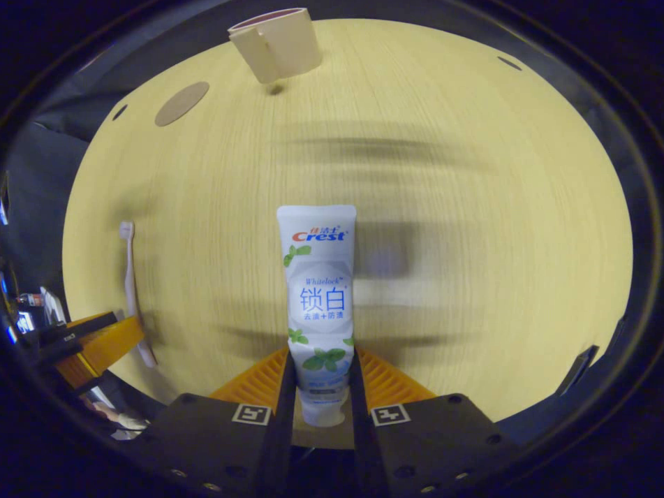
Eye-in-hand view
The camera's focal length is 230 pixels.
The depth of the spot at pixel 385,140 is 14.5 centimeters.
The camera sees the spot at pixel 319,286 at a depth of 11.6 centimeters.
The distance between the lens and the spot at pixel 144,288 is 16.1 centimeters.
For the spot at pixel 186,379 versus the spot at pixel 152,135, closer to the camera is the spot at pixel 186,379.
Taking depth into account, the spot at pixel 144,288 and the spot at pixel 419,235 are 23.8 centimeters apart.
